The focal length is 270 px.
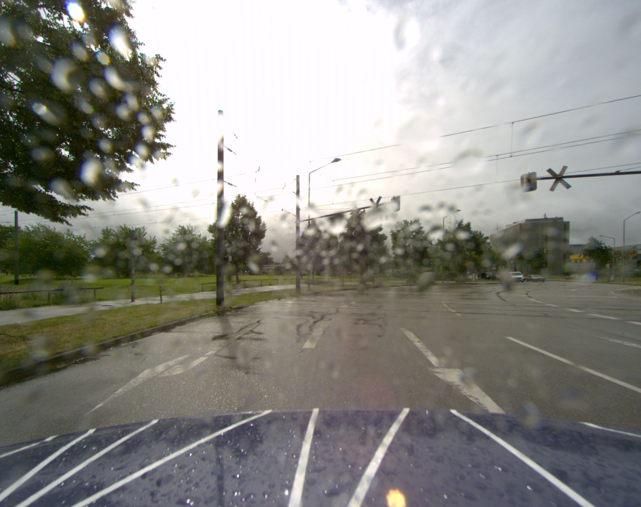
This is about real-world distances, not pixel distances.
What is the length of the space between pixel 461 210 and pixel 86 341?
40.3 meters

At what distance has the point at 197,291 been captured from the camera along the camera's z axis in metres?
22.5

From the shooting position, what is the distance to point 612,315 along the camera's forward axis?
31.2ft

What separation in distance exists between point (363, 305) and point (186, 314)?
794cm

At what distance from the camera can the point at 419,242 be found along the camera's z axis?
116 feet

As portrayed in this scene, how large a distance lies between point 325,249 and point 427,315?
1137 inches

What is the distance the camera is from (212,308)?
37.4 ft

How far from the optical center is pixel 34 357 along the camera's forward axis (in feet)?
15.7

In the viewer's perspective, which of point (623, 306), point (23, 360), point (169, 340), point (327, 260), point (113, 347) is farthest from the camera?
point (327, 260)

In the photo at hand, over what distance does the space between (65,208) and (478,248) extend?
152 ft

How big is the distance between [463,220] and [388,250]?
1176 centimetres

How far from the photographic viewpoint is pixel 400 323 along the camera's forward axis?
8543mm

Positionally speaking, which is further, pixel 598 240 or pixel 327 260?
pixel 598 240

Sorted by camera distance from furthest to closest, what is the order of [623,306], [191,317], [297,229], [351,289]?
[351,289]
[297,229]
[623,306]
[191,317]

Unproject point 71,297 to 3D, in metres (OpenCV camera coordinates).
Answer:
(-12.86, 2.26, 13.52)

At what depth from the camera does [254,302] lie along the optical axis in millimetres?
14612

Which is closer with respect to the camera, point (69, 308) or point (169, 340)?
point (169, 340)

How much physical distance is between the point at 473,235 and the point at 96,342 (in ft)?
146

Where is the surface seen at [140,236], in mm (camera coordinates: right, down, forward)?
(-32481, -2933, 48456)

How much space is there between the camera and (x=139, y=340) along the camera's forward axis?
637 centimetres

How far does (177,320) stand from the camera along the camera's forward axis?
8.68 m

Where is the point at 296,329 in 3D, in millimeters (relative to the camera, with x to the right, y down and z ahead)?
(-687, 2245, 7734)

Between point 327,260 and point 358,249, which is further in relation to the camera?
point 327,260
